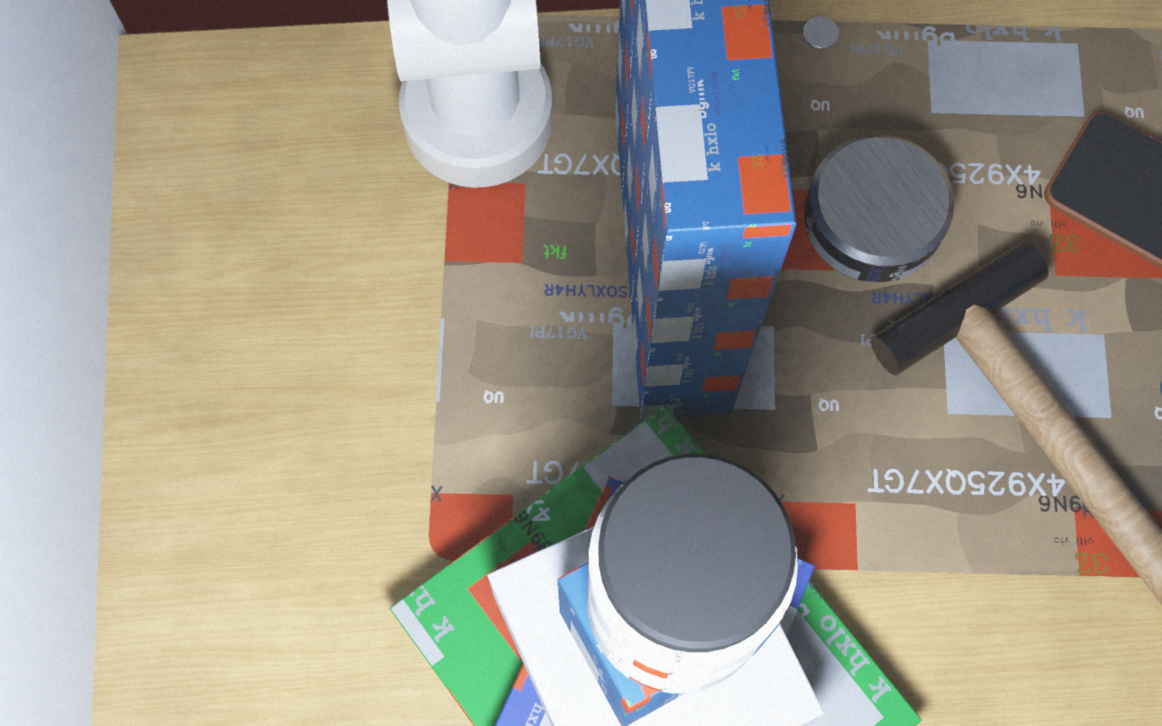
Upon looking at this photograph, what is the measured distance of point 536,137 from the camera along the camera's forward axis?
90.7cm

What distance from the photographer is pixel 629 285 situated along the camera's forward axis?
35.79 inches

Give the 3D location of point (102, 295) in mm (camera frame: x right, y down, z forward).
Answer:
(-283, -40, 896)

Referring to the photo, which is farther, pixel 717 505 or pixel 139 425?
pixel 139 425

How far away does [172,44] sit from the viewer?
96.3cm

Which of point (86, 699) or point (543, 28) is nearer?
point (86, 699)

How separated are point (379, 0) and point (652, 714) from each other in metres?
1.18

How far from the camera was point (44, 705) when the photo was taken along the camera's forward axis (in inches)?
29.80

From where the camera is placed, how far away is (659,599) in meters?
0.52

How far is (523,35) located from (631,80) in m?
0.06

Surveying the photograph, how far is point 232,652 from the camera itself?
842mm

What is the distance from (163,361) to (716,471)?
1.546 ft

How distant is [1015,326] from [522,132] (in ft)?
1.04

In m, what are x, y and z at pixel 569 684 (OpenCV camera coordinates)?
(-0.005, 0.151, 0.711)

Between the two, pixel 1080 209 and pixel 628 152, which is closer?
pixel 628 152

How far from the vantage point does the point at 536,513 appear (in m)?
0.83

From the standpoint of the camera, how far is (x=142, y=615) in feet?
2.78
